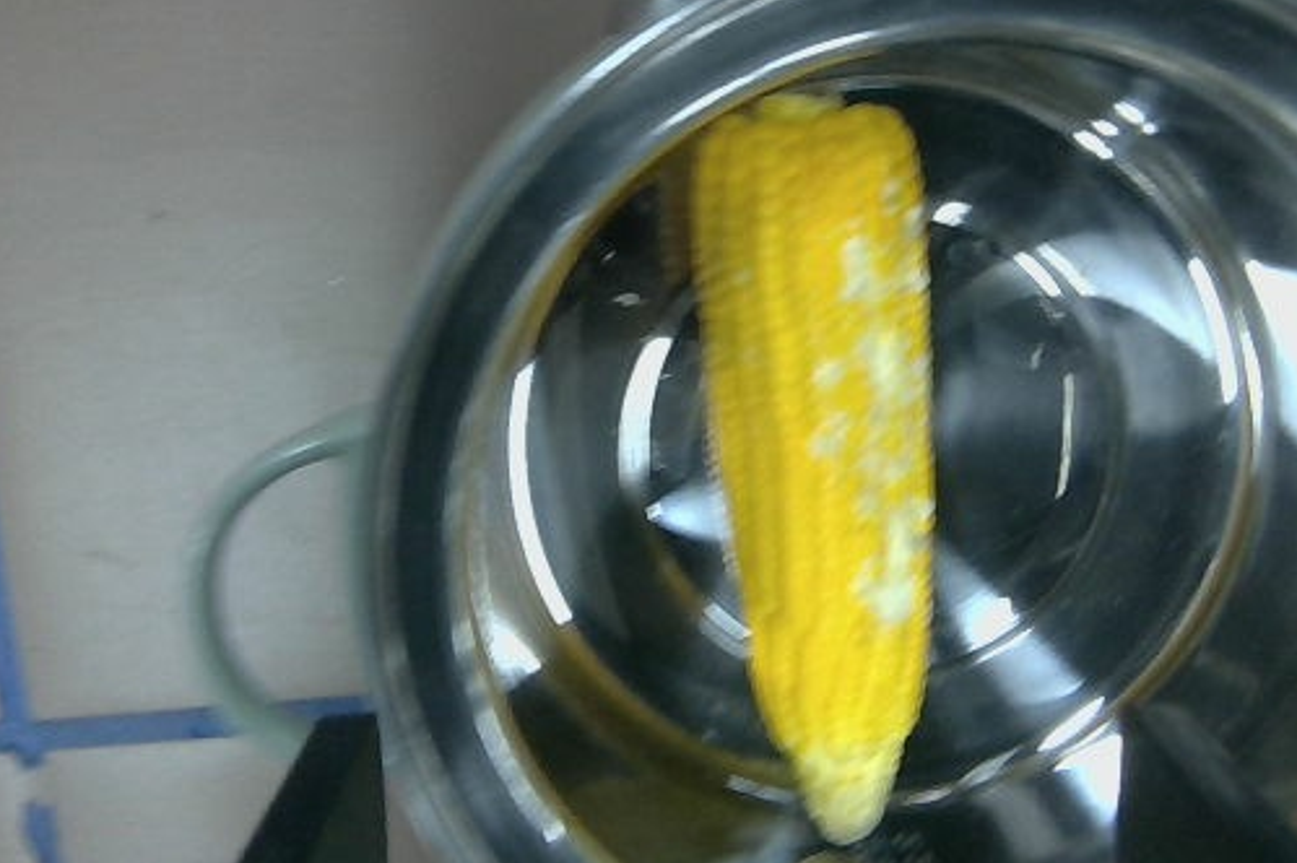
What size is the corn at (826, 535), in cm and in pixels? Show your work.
Physical size ≈ 17.9 cm
Endpoints: (799, 95), (845, 840)
Apparent size = √((845 − 799)² + (840 − 95)²) = 746 px
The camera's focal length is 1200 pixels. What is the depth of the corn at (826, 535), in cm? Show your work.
Distance = focal length × physical size ÷ apparent size = 1200 × 17.9 ÷ 746 = 28.8 cm
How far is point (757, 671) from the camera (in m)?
0.29
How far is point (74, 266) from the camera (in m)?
0.36
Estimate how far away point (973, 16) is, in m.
0.23
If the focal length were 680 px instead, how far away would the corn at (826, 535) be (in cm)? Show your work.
Distance = focal length × physical size ÷ apparent size = 680 × 17.9 ÷ 746 = 16.3 cm
